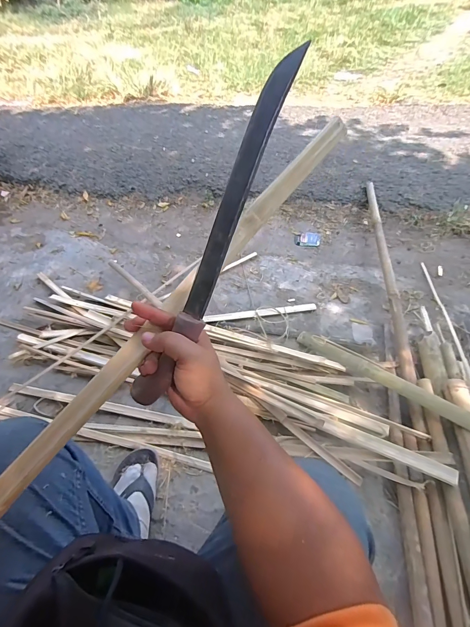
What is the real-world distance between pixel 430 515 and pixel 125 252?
1.380 meters

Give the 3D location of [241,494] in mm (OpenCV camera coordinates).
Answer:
(6, 180, 318)

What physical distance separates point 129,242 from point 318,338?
38.93 inches

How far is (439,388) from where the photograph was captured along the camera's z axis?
0.892 m

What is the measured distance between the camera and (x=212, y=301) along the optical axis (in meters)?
1.211

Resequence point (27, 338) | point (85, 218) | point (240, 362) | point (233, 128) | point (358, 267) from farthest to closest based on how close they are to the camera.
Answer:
point (233, 128)
point (85, 218)
point (358, 267)
point (27, 338)
point (240, 362)

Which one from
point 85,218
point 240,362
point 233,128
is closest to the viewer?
point 240,362

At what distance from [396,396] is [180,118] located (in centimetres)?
218.7

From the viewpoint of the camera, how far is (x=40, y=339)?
1.080 metres

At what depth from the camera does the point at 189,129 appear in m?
2.057

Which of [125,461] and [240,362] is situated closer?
[125,461]

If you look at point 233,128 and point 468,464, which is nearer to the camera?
point 468,464

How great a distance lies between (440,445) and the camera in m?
0.777

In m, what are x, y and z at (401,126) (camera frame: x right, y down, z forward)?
(1.080, -1.215, 2.079)

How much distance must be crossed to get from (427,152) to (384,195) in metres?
0.536

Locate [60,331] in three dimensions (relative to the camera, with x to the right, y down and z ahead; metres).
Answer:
(-0.607, 0.064, 1.111)

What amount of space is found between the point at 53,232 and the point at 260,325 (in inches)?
45.18

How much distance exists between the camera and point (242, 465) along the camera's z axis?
32.2 centimetres

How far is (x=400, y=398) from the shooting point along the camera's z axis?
89.3cm

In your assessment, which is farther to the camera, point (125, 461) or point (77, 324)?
point (77, 324)

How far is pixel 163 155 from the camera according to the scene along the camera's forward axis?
185.0 centimetres

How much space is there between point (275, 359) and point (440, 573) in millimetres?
600

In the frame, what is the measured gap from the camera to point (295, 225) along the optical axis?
4.933ft
